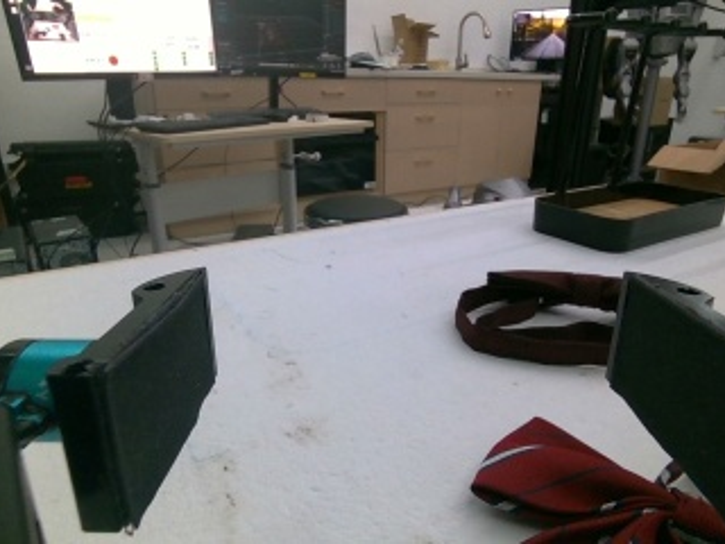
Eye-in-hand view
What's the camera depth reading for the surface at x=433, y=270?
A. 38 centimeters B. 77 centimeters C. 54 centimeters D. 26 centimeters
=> A
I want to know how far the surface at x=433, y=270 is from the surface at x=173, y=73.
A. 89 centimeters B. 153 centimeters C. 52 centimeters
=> B
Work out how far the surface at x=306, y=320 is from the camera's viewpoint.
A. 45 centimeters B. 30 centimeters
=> B
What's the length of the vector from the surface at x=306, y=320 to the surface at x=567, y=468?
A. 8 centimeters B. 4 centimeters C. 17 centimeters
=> C
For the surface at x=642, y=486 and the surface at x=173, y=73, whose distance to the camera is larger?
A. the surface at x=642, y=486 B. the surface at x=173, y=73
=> B
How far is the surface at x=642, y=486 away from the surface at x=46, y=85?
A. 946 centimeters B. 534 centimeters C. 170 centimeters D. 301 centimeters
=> D
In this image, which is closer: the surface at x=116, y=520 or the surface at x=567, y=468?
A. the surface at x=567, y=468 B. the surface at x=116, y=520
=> B
